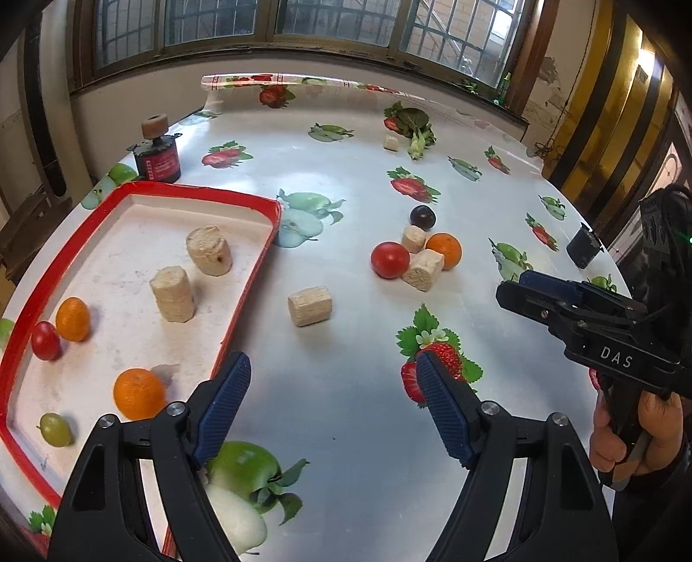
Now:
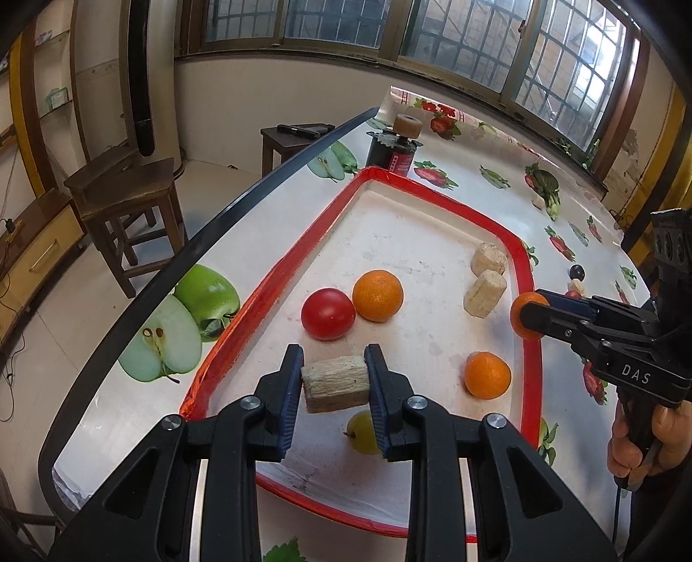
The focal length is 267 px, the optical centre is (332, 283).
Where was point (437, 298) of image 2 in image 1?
[137, 307]
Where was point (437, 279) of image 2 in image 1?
[146, 285]
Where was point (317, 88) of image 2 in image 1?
[198, 89]
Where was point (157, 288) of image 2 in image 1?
out of view
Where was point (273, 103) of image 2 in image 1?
[162, 113]
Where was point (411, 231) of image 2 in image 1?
[145, 238]
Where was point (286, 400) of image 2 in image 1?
on the gripper
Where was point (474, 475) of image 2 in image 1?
on the gripper
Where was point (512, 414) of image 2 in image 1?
hidden
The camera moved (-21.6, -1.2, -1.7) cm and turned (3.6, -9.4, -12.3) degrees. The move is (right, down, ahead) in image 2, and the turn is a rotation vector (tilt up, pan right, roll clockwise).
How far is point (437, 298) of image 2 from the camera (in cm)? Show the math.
In image 1: (137, 307)
Lens distortion: too large to triangulate
Depth ≈ 21.1 cm
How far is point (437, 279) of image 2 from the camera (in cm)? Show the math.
In image 1: (146, 285)
Lens distortion: too large to triangulate
Depth ≈ 22.6 cm
